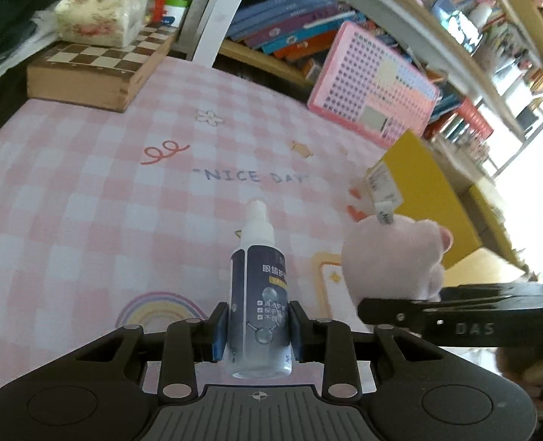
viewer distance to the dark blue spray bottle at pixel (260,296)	13 cm.
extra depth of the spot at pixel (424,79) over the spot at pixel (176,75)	15 cm.
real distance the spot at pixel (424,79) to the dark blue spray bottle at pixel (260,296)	68 cm.
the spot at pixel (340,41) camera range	47 cm.
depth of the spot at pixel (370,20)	48 cm.
